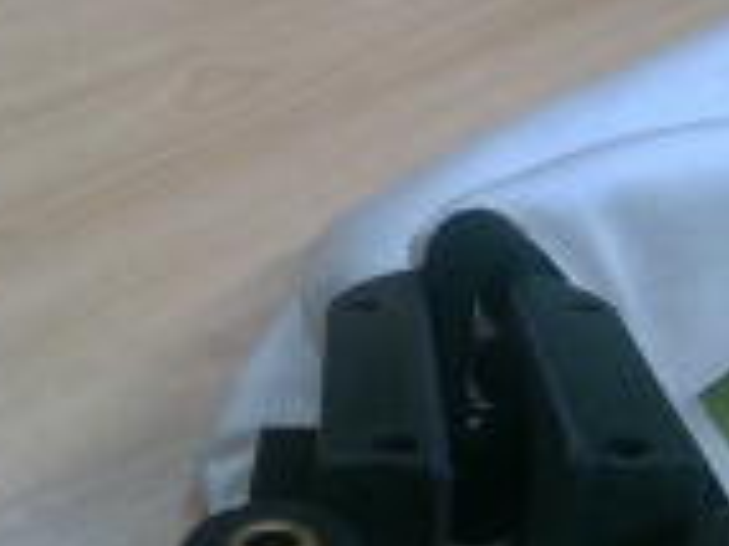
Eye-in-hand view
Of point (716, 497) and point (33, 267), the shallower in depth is point (716, 497).
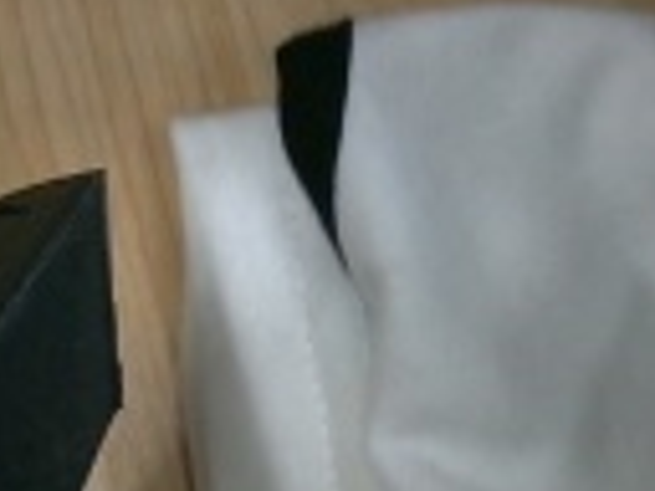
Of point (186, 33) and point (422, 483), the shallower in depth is point (422, 483).
